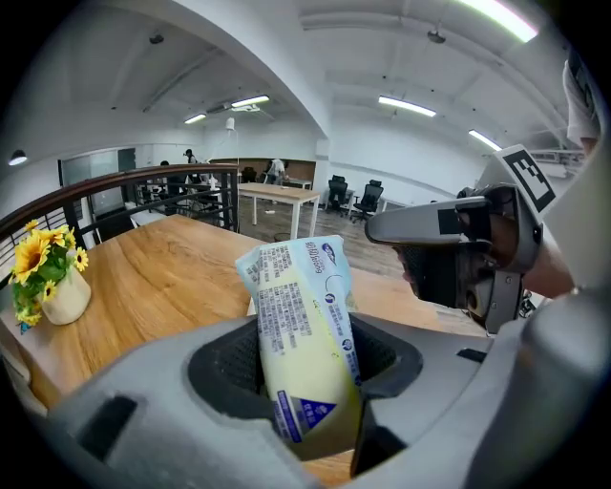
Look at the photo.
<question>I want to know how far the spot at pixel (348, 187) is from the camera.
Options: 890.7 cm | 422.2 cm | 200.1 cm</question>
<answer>422.2 cm</answer>
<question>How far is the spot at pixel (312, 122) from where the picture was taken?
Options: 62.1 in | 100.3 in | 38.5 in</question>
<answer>100.3 in</answer>
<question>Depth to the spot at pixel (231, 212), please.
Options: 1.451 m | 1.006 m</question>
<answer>1.451 m</answer>
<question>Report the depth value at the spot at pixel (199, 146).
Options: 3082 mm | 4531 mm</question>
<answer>4531 mm</answer>
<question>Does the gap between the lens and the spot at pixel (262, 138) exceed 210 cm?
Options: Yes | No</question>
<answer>Yes</answer>
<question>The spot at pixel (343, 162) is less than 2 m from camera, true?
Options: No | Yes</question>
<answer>No</answer>
